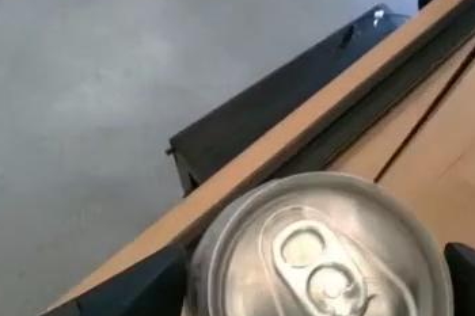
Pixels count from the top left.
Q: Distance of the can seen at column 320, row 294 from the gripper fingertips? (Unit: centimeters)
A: Approximately 1.6 centimeters.
